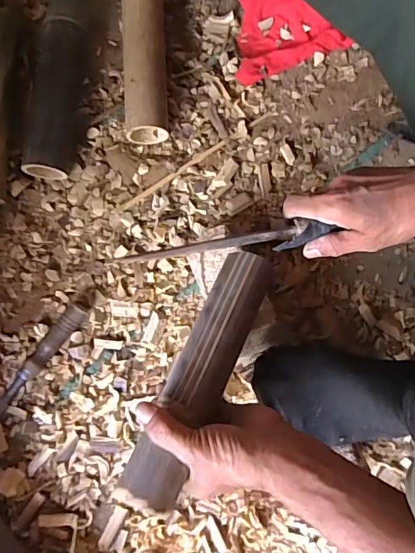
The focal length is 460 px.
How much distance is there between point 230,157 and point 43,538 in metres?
0.523

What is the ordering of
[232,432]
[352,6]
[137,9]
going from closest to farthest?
1. [232,432]
2. [352,6]
3. [137,9]

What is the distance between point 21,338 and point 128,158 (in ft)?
0.904

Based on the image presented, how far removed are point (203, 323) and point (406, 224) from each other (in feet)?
0.706

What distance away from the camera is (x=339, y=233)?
0.443 metres

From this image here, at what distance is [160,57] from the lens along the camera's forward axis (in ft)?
1.990

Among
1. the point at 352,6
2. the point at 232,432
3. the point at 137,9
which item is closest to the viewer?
the point at 232,432

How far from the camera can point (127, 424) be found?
0.566m

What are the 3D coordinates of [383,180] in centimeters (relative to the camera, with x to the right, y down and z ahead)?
(16.4, -8.9, 41.6)

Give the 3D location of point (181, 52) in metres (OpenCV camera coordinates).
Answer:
(-0.036, -0.319, 0.640)

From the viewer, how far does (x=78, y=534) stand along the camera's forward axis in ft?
1.802

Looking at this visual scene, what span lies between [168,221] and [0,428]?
0.332 meters

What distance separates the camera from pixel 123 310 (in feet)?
1.949

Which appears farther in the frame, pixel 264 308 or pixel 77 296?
pixel 77 296

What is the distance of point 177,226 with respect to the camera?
0.606 m

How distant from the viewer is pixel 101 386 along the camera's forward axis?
0.577m

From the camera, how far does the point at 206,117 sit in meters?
0.623

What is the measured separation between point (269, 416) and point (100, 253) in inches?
12.55

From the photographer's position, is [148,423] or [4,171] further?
[4,171]

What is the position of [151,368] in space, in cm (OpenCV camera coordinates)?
(-6.9, 11.5, 57.6)

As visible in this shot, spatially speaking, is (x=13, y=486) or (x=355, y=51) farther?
(x=355, y=51)

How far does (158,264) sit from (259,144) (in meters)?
0.214

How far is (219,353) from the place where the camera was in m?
0.447
